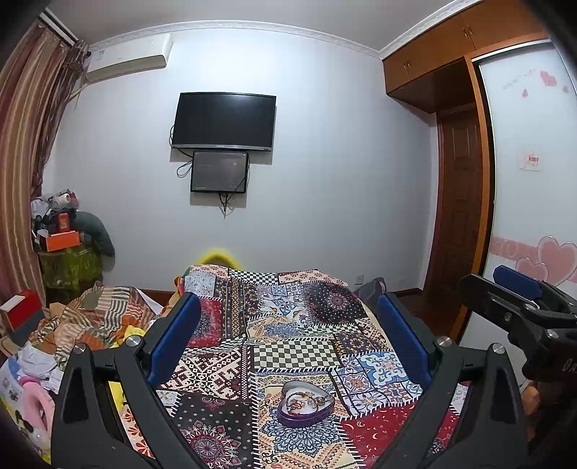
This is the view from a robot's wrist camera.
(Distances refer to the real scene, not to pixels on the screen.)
**Question:** What distance separates the spot at pixel (330, 48) from the spot at pixel (341, 70)? Round it.
**Answer:** 0.3 metres.

**Question:** depth from camera for the spot at pixel (360, 273)
Round it.
**Answer:** 1.9 metres.

**Question:** Between the spot at pixel (360, 273) and the spot at pixel (470, 312), how far is it? Round it.
**Answer:** 1.1 metres.

**Question:** Which is further off, the spot at pixel (232, 59) or the spot at pixel (470, 312)?
**Answer:** The spot at pixel (232, 59).

**Question:** Is distance camera to the spot at pixel (326, 231) smaller than 1 metre?
**Answer:** No.

**Question:** Which is the more distant of the spot at pixel (341, 70) and the spot at pixel (406, 296)?
**Answer:** The spot at pixel (406, 296).

**Question:** Distance of the spot at pixel (330, 48) from the lens? Round it.
**Answer:** 1.5 metres.

